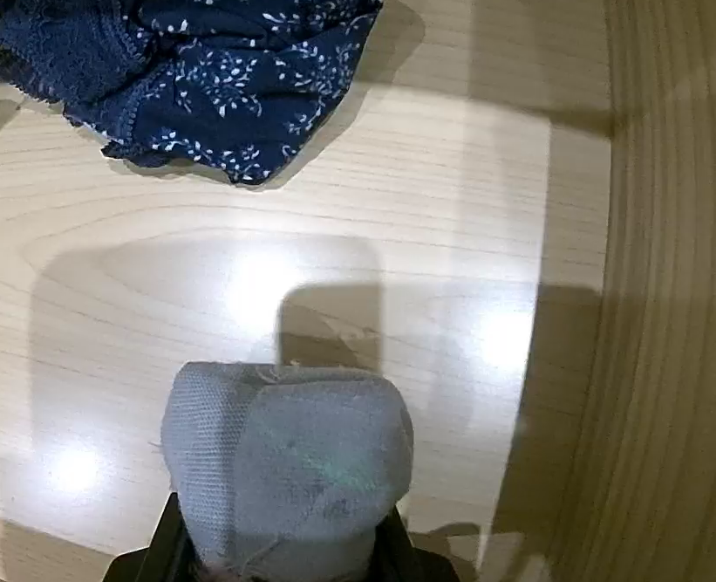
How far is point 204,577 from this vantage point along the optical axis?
0.086m

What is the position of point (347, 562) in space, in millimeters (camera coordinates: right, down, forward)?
(-1, 48, 88)

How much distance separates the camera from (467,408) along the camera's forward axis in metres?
0.193

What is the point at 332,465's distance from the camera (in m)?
0.087

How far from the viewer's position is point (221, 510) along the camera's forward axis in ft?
0.274

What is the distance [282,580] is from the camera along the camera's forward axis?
0.085 meters

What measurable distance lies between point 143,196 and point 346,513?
0.508ft

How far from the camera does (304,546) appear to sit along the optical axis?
3.34 inches

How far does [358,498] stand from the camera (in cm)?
8.7

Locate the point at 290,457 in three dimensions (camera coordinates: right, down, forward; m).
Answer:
(-0.011, 0.028, 0.087)

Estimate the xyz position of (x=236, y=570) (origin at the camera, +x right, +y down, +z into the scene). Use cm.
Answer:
(-2.1, 4.9, 8.4)

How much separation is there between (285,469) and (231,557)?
19mm

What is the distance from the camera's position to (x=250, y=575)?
8.4 centimetres

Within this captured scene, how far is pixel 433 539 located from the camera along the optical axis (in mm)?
190
